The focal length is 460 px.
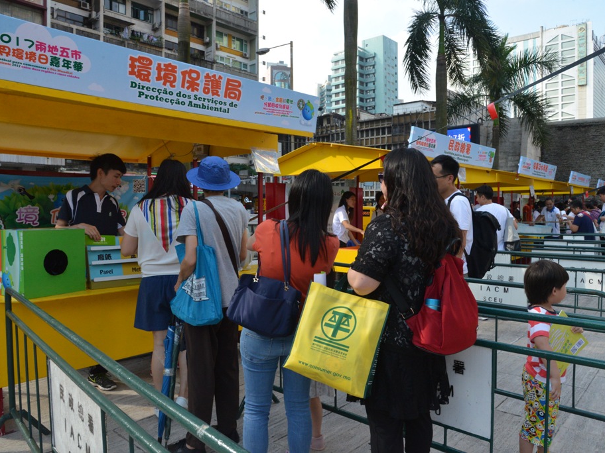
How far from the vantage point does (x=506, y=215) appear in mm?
6232

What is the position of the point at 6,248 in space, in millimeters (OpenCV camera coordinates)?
(-2368, 173, 3723)

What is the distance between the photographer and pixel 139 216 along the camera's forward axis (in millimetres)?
3277

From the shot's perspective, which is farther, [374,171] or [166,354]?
[374,171]

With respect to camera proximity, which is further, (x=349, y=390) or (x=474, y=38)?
(x=474, y=38)

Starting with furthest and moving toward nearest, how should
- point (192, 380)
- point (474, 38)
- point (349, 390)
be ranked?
point (474, 38), point (192, 380), point (349, 390)

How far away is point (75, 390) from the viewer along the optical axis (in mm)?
1892

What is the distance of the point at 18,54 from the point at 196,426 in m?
3.05

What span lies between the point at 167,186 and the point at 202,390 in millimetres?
1452

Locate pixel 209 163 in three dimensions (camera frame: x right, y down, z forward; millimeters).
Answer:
(-605, -411, 3007)

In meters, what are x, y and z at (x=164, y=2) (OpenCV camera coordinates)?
(-13.07, -21.29, 43.76)

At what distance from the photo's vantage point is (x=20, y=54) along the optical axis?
10.4ft

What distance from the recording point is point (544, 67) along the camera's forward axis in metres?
23.5

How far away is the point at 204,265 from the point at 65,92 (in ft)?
5.77

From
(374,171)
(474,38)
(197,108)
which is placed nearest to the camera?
(197,108)

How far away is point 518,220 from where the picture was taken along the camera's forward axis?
61.6 ft

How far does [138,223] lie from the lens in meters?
3.29

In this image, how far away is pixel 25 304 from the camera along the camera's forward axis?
8.71 feet

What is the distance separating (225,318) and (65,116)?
2.39 m

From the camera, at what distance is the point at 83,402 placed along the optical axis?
183cm

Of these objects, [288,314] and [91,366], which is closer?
[288,314]

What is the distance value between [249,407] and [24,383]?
303cm

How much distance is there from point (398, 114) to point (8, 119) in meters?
76.8
